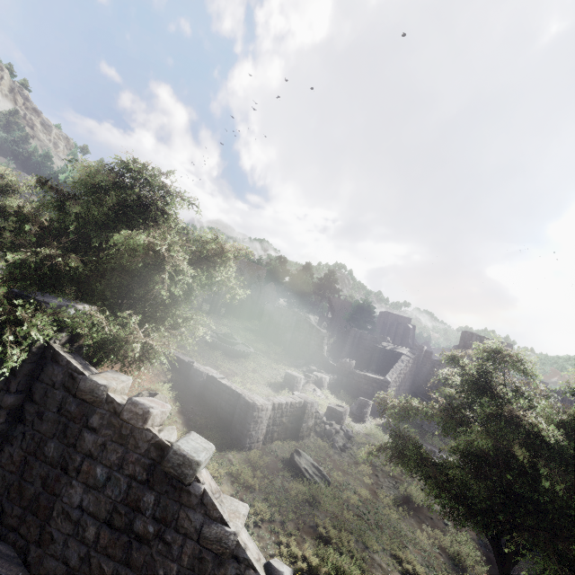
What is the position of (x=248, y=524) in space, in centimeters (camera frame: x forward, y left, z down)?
(1045, 142, 860)

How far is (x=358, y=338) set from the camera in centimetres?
4375

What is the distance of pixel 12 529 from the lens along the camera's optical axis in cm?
589

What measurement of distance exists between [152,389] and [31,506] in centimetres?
1076

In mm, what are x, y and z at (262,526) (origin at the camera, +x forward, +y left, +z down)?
(10688, 918, 8901)

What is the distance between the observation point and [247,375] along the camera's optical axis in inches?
984

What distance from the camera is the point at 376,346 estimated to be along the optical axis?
124ft

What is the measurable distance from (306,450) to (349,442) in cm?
420

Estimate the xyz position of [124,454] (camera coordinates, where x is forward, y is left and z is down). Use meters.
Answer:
(5.80, 3.29, 3.36)

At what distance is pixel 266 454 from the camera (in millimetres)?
15352

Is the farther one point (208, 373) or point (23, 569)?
point (208, 373)

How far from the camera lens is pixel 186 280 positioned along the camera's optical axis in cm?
1014

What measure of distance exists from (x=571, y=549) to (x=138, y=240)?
12.6m

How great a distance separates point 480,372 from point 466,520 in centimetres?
448

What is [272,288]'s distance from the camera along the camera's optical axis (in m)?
52.2

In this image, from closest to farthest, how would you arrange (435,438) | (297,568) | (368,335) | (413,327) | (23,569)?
(23,569)
(297,568)
(435,438)
(368,335)
(413,327)

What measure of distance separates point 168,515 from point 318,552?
7.96 meters

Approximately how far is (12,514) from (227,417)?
35.9 ft

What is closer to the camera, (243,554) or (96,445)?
(243,554)

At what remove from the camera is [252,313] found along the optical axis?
49.7 meters

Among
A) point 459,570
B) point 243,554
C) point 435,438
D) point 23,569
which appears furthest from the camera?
point 435,438

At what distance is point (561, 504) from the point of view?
7094mm

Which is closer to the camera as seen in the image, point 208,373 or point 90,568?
point 90,568
